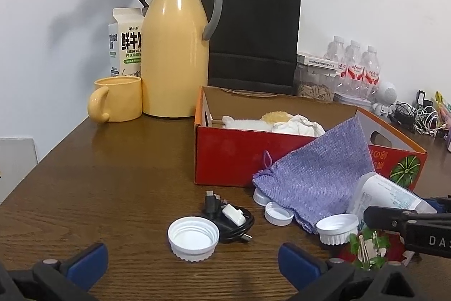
### With the gripper opened to 3 centimeters, will the large white cap fit between the fingers? Write 1 for yes and 0 for no.
0

### distance from camera to the large white cap, in cm? Round it.
That's 21 centimeters.

### What distance is the white plug from the camera at, in cm? Round it.
About 22 centimeters.

